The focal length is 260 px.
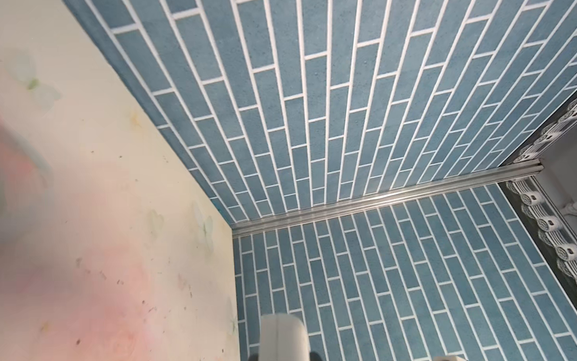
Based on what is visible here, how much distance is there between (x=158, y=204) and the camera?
15.21 inches

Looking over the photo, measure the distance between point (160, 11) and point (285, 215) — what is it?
0.59 metres

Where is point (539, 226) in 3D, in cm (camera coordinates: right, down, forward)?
(70.0, 12.3, 74.5)

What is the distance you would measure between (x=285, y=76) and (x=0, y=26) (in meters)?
0.32

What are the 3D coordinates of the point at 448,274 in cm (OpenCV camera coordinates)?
(43.3, 24.3, 70.4)

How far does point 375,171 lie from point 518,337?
50.5cm

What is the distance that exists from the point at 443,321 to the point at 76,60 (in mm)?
848

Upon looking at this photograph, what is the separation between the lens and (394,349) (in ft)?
2.06

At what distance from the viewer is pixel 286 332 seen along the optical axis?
0.08 meters

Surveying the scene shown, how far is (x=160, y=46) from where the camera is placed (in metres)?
0.38

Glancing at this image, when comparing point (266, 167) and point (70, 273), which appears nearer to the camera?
point (70, 273)

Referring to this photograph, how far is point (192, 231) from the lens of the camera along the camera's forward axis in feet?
1.61

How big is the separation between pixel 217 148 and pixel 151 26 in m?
0.23

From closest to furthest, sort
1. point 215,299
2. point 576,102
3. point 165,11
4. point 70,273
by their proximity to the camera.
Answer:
point 70,273, point 165,11, point 215,299, point 576,102

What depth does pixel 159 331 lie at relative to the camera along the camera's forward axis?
31.5 cm

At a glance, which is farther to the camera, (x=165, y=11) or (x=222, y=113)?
(x=222, y=113)

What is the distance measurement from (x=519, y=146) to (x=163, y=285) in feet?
3.01

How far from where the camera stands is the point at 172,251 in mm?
397

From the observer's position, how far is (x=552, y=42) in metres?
0.48

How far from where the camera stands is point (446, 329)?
63.7 centimetres

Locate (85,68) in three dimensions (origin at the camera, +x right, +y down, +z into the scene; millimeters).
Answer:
(-226, -115, 302)

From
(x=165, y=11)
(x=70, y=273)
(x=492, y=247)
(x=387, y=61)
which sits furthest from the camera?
(x=492, y=247)

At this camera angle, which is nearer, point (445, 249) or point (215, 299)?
point (215, 299)
